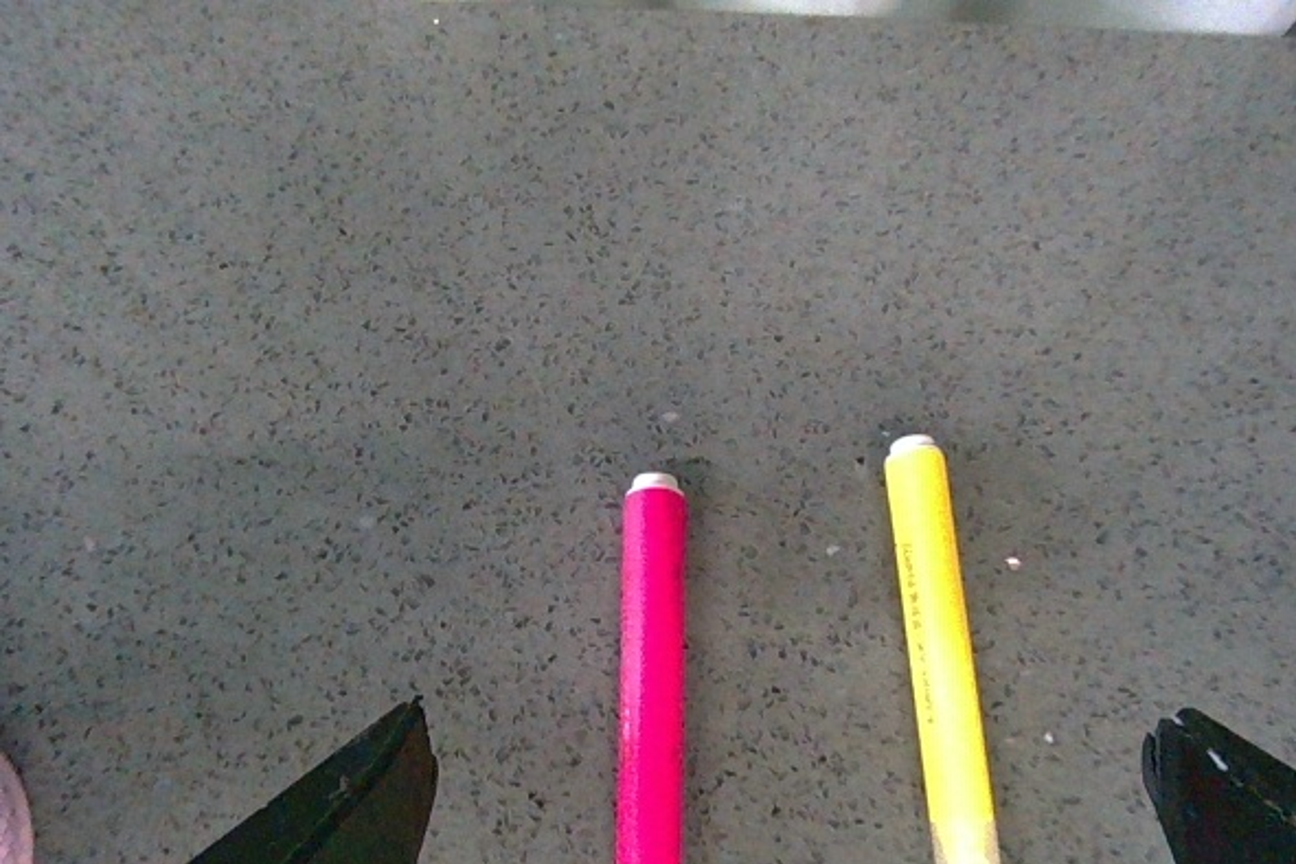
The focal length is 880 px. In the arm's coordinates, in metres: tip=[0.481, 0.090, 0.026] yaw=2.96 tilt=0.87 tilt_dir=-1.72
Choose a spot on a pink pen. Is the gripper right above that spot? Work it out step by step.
Pink pen: pixel (654, 505)
Spot straight below the gripper: (748, 793)
Gap right in the picture: about -0.023 m
Gap up in the picture: about 0.068 m
Picture right, in the arm's axes = (cos(yaw), sin(yaw)) = (cos(2.96), sin(2.96)) = (-0.984, 0.181)
Picture up, in the arm's axes = (-sin(yaw), cos(yaw)) = (-0.181, -0.984)
Move = gap right * picture right + gap up * picture up = -0.023 * (-0.984, 0.181) + 0.068 * (-0.181, -0.984) = (0.010, -0.071) m
Target = tip + move = (0.481, 0.090) + (0.010, -0.071) = (0.491, 0.019) m
Distance to move = sqrt(0.010^2 + (-0.071)^2) = 0.072 m
Lined up (within 0.02 m)? 0.072 >= 0.02, so no
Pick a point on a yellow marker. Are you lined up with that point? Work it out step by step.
Yellow marker: pixel (917, 487)
Spot straight below the gripper: (748, 793)
Gap right in the picture: about 0.042 m
Gap up in the picture: about 0.074 m
Picture right, in the arm's axes = (cos(yaw), sin(yaw)) = (cos(2.96), sin(2.96)) = (-0.984, 0.181)
Picture up, in the arm's axes = (-sin(yaw), cos(yaw)) = (-0.181, -0.984)
Move = gap right * picture right + gap up * picture up = 0.042 * (-0.984, 0.181) + 0.074 * (-0.181, -0.984) = (-0.055, -0.065) m
Target = tip + move = (0.481, 0.090) + (-0.055, -0.065) = (0.426, 0.025) m
Distance to move = sqrt((-0.055)^2 + (-0.065)^2) = 0.085 m
Lined up (within 0.02 m)? 0.085 >= 0.02, so no
